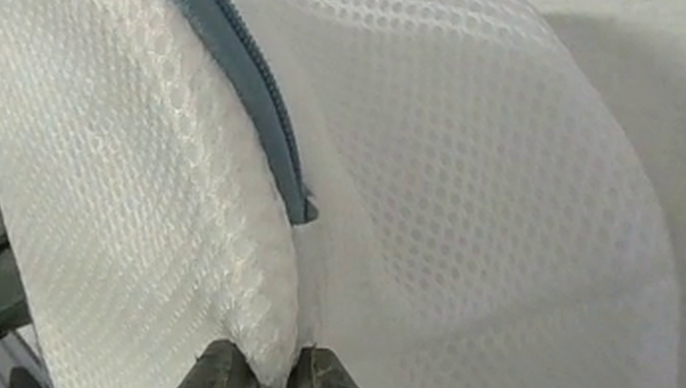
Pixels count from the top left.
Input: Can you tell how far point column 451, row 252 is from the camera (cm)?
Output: ~16.9 cm
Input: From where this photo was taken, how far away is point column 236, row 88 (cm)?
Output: ~13.0 cm
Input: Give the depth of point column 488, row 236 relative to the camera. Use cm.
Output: ~17.3 cm
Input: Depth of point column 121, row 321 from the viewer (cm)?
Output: ~17.7 cm
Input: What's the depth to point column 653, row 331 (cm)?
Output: ~18.7 cm
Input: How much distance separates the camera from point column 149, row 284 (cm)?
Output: ~16.2 cm
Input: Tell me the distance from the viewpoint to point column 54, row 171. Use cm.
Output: ~18.5 cm
